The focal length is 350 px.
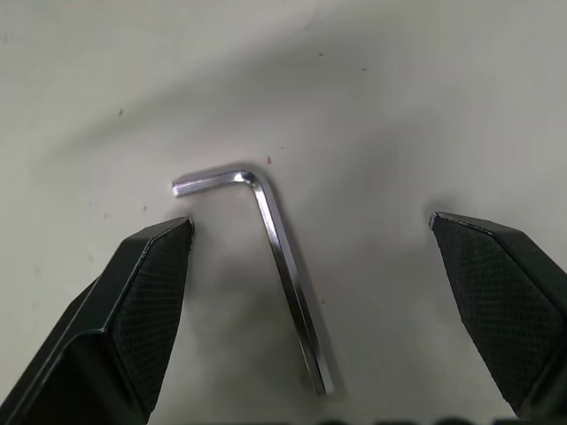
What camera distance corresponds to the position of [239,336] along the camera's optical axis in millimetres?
100

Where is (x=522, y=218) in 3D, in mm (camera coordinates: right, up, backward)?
(81, -2, -114)

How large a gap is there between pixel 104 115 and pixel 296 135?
66mm

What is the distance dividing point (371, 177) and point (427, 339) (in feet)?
0.170

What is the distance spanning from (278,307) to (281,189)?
0.037 metres

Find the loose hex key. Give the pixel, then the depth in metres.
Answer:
[282, 257], 0.106 metres

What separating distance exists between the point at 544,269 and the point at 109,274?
0.082 m

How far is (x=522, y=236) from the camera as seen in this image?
73mm

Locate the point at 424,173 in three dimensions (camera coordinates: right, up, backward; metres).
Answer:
(0.049, 0.013, -0.116)

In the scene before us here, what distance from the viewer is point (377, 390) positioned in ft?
0.323

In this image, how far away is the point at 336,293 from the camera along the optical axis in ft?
0.343

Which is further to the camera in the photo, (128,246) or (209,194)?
(209,194)

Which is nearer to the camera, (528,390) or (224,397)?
(528,390)

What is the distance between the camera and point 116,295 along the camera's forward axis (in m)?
0.062

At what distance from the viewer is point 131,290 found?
0.064m

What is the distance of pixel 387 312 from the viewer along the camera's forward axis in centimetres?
10.3

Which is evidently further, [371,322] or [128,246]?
[371,322]

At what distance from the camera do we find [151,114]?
11.8 centimetres
